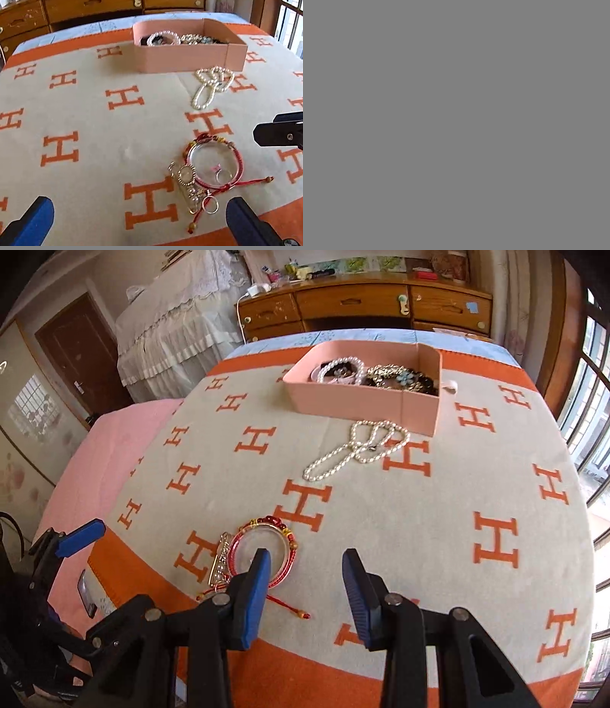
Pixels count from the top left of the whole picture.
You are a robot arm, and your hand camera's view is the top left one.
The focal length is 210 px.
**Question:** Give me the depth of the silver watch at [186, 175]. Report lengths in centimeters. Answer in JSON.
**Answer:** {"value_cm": 19.2}

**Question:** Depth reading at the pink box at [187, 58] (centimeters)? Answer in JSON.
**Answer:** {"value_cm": 30.3}

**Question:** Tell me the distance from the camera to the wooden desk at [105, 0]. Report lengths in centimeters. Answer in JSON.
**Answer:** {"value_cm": 90.7}

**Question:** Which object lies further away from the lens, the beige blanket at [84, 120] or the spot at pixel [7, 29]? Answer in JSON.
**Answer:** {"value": "spot at pixel [7, 29]"}

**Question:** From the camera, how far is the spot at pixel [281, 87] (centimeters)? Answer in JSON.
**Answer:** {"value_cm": 29.6}

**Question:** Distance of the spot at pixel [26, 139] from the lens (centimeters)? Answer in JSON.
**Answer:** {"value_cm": 23.1}

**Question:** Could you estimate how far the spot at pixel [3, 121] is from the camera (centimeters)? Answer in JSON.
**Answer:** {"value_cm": 25.6}

